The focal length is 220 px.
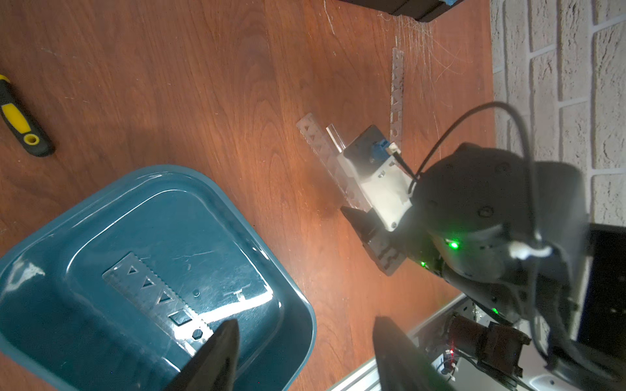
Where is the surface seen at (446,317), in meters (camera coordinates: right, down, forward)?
(0.293, 0.232, 0.464)

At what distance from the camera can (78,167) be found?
20.0cm

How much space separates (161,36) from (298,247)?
27.2 cm

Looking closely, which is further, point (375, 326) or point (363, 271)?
point (363, 271)

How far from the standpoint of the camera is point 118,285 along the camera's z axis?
0.213 m

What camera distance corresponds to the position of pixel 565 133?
482 mm

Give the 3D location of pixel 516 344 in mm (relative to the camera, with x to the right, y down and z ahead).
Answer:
(349, 226, 367)

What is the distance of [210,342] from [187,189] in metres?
0.201

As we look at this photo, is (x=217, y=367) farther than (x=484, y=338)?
No

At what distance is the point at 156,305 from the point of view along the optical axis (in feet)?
0.751

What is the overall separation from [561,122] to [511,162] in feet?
1.890

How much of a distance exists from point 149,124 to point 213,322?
0.702 feet

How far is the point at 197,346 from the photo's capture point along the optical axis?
24.8 cm

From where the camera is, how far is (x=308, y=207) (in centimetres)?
31.4

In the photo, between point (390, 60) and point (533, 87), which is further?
point (533, 87)

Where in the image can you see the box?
(111,203)

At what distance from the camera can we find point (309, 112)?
0.308 m

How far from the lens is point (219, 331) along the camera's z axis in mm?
77
